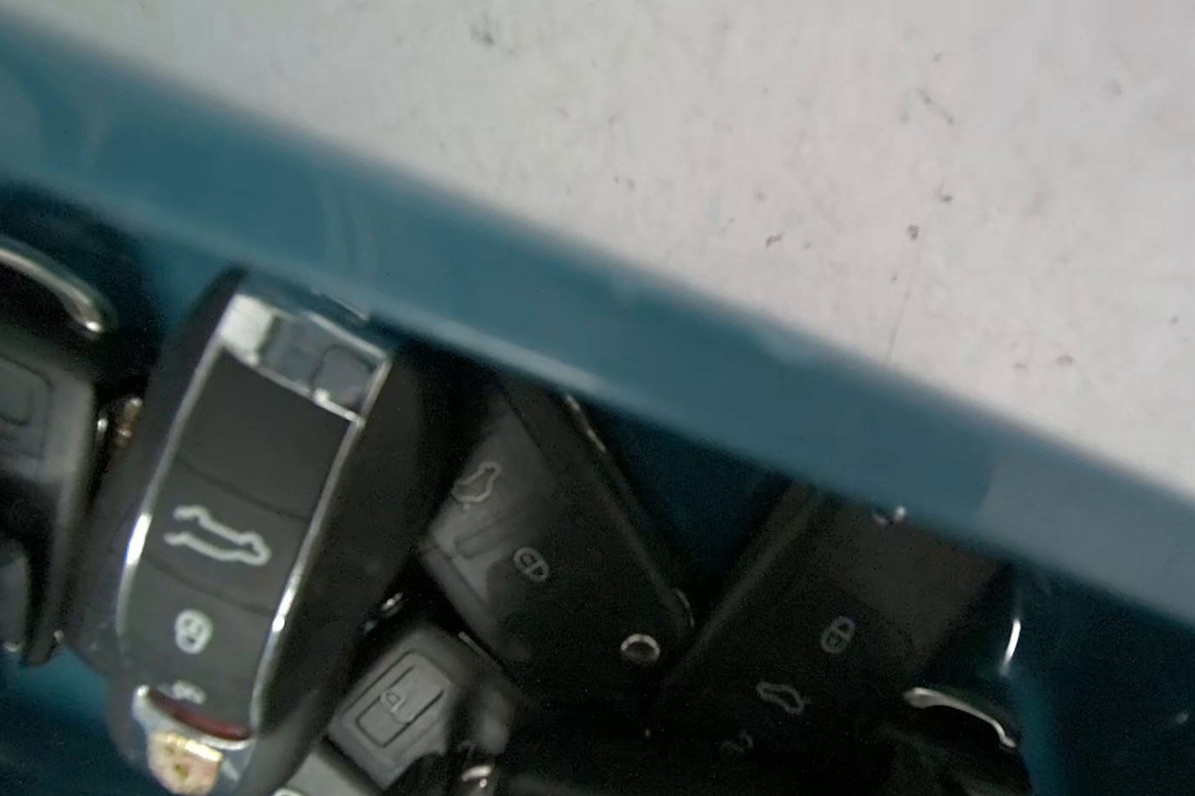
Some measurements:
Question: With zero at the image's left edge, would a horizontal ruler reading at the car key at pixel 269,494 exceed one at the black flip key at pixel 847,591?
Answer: no

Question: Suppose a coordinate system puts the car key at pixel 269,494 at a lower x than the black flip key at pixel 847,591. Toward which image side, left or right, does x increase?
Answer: right

